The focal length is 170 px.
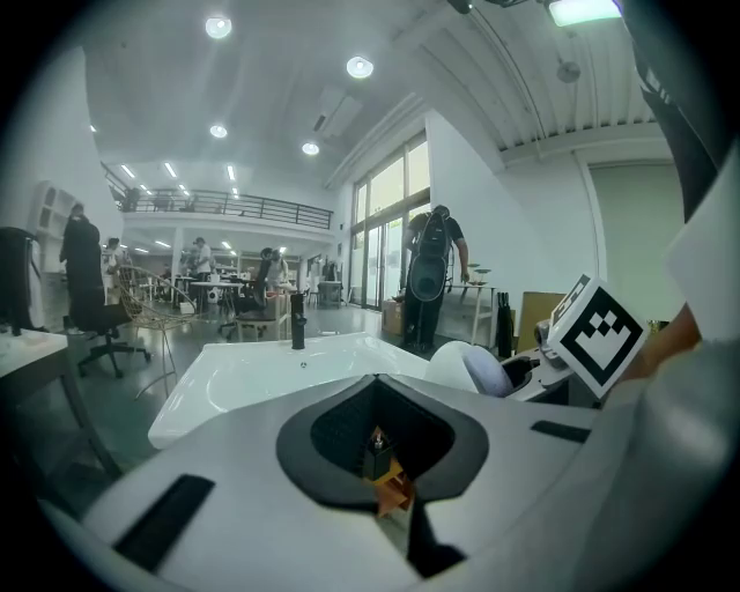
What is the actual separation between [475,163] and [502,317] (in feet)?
7.45

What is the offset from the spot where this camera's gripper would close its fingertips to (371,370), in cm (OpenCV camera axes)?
(-0.9, 16.1, 34.7)

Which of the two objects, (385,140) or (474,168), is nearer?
(474,168)

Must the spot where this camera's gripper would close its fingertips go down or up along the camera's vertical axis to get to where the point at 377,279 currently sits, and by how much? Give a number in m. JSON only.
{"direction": "up", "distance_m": 0.411}

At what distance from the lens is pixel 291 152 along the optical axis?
437.4 centimetres

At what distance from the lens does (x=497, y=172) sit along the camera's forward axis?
1.82 m

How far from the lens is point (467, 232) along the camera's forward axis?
2311mm

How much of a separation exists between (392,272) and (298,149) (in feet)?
15.98

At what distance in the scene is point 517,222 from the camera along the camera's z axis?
1.73m

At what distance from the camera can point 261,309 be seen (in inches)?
78.32

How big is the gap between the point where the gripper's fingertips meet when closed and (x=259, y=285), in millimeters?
2292

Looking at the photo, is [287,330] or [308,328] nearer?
[287,330]

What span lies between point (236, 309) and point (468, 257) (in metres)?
3.17

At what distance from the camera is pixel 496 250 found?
1.99 m

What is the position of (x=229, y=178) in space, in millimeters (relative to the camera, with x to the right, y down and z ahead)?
(-4539, -3649, 4040)

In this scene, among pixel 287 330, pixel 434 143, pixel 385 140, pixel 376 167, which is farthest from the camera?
pixel 376 167

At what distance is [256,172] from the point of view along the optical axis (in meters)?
4.48

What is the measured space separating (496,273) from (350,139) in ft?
16.82

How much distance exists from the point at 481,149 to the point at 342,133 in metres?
4.16

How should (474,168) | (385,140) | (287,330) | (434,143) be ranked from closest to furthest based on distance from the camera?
1. (287,330)
2. (474,168)
3. (434,143)
4. (385,140)

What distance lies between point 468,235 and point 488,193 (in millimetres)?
667

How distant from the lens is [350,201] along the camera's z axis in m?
5.54

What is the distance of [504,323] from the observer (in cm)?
181.4

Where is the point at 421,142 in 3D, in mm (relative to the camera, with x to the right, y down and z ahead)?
(1143, -3482, 3228)

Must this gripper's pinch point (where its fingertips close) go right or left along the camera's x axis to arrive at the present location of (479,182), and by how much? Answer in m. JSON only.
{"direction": "right", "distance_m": 1.557}

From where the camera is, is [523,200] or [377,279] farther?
[377,279]

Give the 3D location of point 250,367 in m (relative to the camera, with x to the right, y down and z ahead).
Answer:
(-0.326, 0.199, 0.392)
